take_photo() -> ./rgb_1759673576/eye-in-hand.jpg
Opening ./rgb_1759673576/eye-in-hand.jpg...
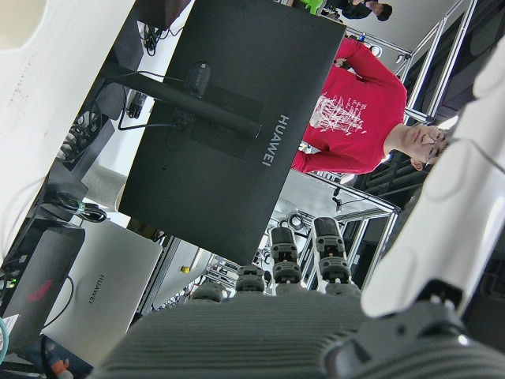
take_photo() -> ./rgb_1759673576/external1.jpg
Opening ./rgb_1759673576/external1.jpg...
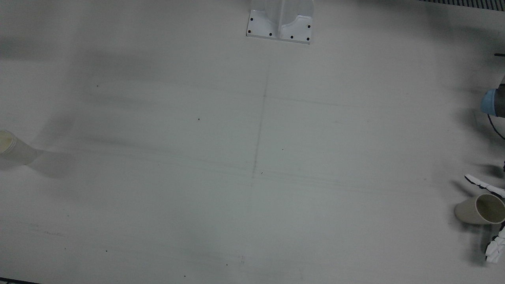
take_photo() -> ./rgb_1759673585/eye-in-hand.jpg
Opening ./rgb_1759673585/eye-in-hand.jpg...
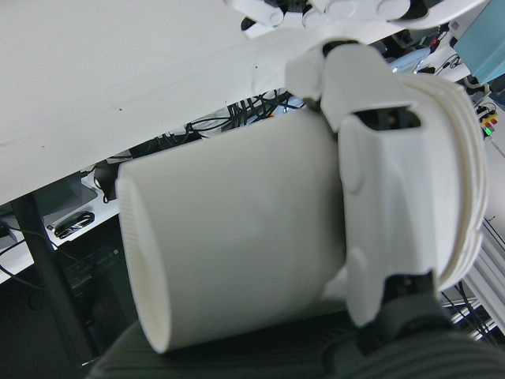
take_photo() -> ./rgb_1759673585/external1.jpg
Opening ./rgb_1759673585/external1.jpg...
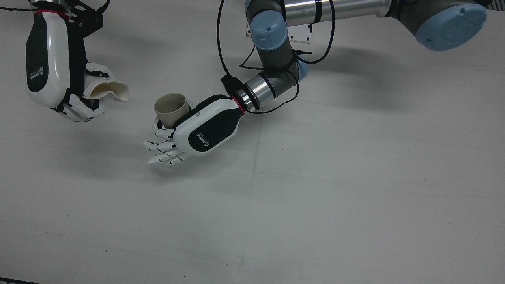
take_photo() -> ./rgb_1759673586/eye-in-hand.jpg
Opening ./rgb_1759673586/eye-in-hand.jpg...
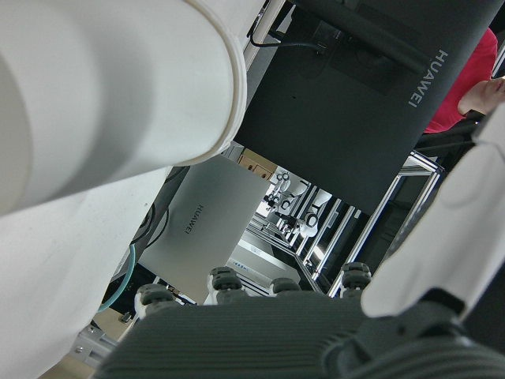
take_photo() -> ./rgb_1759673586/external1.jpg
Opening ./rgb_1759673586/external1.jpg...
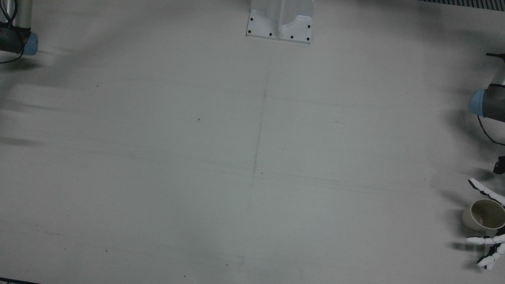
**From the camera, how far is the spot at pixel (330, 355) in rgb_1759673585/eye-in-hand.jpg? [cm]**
9.6

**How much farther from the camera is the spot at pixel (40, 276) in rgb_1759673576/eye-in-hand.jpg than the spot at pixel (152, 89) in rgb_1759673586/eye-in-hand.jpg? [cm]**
54.0

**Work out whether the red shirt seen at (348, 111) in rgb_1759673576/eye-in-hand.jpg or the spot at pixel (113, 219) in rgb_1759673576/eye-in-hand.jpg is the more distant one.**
red shirt seen at (348, 111) in rgb_1759673576/eye-in-hand.jpg

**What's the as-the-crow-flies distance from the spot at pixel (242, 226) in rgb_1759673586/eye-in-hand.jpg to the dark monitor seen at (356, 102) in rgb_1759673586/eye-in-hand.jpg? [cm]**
33.8

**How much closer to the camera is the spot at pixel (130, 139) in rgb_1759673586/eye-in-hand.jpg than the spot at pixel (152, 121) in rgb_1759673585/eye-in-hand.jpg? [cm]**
40.8

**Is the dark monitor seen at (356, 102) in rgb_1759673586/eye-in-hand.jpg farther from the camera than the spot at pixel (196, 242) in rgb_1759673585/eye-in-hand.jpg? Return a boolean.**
true

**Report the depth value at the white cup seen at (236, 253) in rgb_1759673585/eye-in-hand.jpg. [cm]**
10.2

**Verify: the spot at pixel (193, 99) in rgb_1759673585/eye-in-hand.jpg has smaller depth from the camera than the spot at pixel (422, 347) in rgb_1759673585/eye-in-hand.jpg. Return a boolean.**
false

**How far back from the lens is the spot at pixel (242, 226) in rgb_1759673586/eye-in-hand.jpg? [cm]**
78.7

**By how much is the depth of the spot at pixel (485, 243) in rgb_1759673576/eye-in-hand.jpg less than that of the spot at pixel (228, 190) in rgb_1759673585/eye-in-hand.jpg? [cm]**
2.4

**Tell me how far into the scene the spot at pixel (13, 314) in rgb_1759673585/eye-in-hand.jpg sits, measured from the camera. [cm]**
69.1

